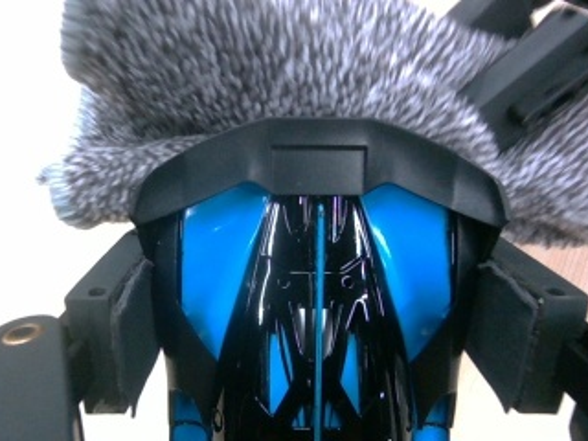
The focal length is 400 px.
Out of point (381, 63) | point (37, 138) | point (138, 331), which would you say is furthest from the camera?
point (37, 138)

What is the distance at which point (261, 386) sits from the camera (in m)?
0.07

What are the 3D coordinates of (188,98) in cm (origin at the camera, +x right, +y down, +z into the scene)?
(-2.4, -2.8, 8.8)

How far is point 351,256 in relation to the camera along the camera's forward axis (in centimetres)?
7.4

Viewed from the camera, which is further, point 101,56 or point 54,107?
point 54,107

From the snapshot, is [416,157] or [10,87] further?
[10,87]

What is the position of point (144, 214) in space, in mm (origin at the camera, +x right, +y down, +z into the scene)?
(-29, -1, 74)

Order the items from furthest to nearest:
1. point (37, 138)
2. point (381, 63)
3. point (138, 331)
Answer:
point (37, 138) > point (381, 63) > point (138, 331)

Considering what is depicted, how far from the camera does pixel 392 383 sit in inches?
2.89

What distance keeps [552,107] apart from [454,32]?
2.9cm

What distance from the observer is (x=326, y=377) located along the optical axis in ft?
0.24

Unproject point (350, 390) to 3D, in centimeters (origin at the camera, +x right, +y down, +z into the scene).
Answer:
(1.0, 3.1, 7.3)

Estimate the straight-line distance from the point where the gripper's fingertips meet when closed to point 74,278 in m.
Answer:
0.14

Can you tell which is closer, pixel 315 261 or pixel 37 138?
pixel 315 261

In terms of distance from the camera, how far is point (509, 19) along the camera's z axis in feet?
0.36

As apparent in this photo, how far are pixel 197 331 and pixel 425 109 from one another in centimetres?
7.0

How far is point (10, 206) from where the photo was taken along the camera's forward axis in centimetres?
21.2

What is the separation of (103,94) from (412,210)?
70mm

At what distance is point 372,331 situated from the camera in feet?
0.24

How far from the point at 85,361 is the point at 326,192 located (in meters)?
0.05

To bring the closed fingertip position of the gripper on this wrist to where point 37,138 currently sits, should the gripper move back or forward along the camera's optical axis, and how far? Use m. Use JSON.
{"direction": "forward", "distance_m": 0.123}

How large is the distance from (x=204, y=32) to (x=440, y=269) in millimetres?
73

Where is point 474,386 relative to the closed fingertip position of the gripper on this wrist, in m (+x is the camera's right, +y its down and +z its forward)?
(0.082, 0.071, 0.079)

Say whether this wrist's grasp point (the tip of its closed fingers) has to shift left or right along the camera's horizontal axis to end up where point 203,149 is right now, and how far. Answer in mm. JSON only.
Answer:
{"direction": "left", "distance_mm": 19}

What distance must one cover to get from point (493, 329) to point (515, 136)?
2.06 inches

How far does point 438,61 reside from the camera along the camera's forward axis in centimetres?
9.5

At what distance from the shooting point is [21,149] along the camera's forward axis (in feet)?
0.76
